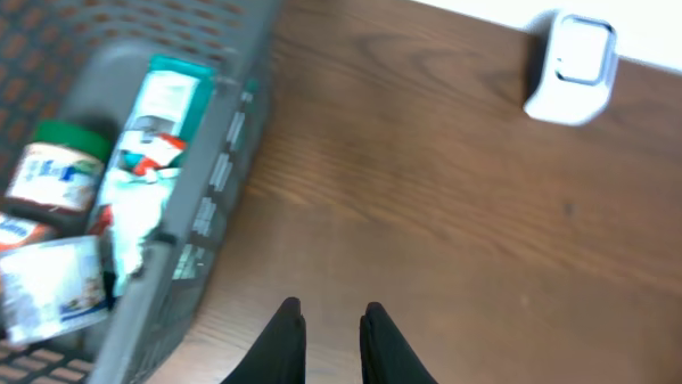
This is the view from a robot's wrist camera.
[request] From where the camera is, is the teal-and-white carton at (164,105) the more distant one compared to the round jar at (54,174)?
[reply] yes
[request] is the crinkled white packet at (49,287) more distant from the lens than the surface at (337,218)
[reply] no
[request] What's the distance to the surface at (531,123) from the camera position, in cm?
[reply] ~53.4 centimeters
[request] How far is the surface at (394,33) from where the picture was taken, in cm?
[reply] ~55.0 centimeters
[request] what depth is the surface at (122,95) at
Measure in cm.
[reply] ~44.9 centimeters
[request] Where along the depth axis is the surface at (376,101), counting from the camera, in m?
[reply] ~0.520 meters
